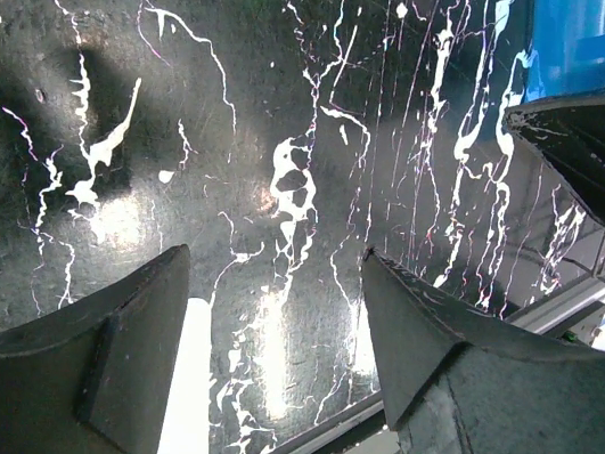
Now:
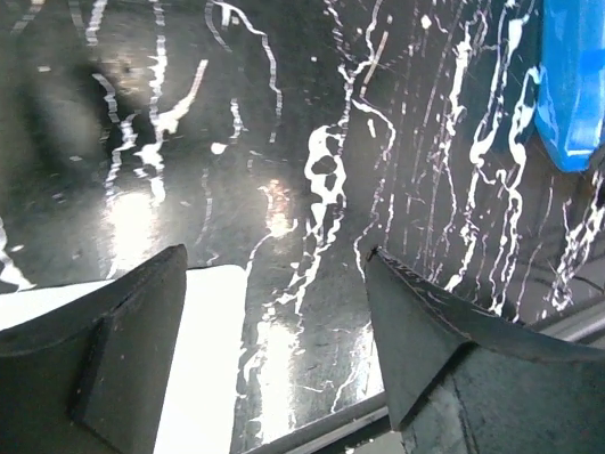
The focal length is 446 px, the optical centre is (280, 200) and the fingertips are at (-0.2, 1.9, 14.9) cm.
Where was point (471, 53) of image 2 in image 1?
[453, 41]
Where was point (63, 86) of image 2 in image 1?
out of view
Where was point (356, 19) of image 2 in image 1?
[320, 15]
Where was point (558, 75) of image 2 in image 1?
[551, 58]
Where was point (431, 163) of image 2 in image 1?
[411, 165]
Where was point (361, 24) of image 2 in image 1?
[327, 19]
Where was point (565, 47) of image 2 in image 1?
[560, 27]
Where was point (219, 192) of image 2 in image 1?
[171, 223]
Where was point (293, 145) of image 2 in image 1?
[254, 163]
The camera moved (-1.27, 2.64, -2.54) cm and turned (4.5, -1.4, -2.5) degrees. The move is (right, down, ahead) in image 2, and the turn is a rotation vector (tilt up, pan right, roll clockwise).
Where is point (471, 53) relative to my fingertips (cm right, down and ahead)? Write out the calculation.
Same point in image 1: (453, 41)
Lens distortion: small
Without the rotation = (453, 41) rotated by (-4.5, 1.4, 2.5) degrees = (467, 86)
Disparity in y = 86 - 53 = 33 px
Pixels from centre = 86 - 200 = -114 px
Depth = (focal length * move down - pixels from centre * move ahead) / disparity = (446 * 2.64 - (-114) * (-2.54)) / 33 = (1177.44 - 289.56) / 33 = 887.88 / 33 = 26.9 cm
Right of the camera = (x - centre x) * depth / focal length = (471 - 280) * 26.9 / 446 = 11.5 cm
Down from the camera = (y - centre y) * depth / focal length = (53 - 200) * 26.9 / 446 = -8.9 cm
Offset = (right, down, depth) - fingertips = (11.5, -8.9, 26.9) - (-0.2, 1.9, 14.9) = (11.7, -10.8, 12.0) cm
If I closed now, would that point be between the fingertips? no
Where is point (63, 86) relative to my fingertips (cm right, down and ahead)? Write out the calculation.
Same point in image 1: out of view, so can't triangulate
Estimated depth ≈ 16.6 cm
Right of the camera = (x - centre x) * depth / focal length = (63 - 280) * 16.6 / 446 = -8.1 cm
Down from the camera = (y - centre y) * depth / focal length = (86 - 200) * 16.6 / 446 = -4.2 cm
Offset = (right, down, depth) - fingertips = (-8.1, -4.2, 16.6) - (-0.2, 1.9, 14.9) = (-7.9, -6.1, 1.7) cm
If I closed now, would that point be between the fingertips? no
